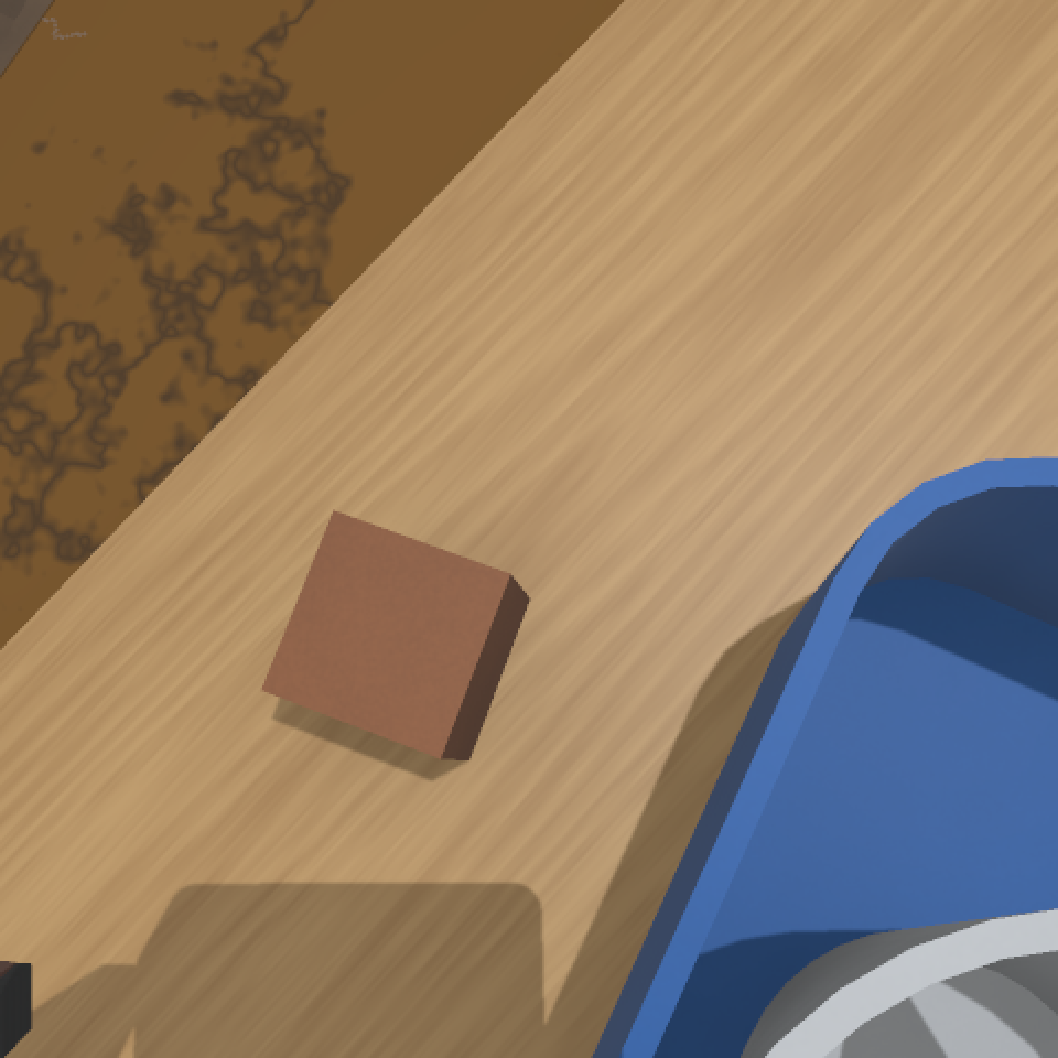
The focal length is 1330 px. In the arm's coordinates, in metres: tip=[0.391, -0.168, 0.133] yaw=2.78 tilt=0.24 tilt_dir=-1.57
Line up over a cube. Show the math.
Cube: pixel (397, 638)
Going straight down, the gripper lands at: (593, 917)
Gap right in the picture ≈ -0.025 m
Gap up in the picture ≈ 0.038 m
Picture right, in the arm's axes = (cos(yaw), sin(yaw)) = (cos(2.78), sin(2.78)) = (-0.935, 0.354)
Picture up, in the arm's axes = (-sin(yaw), cos(yaw)) = (-0.354, -0.935)
Move = gap right × picture right + gap up × picture up = -0.025 × (-0.935, 0.354) + 0.038 × (-0.354, -0.935) = (0.010, -0.044) m
Goal = tip + move = (0.391, -0.168) + (0.010, -0.044) = (0.401, -0.212) m
Distance to move = √(0.010² + (-0.044)²) = 0.045 m
Lined up before moving (within 0.02 m)? 0.045 ≥ 0.02, so no
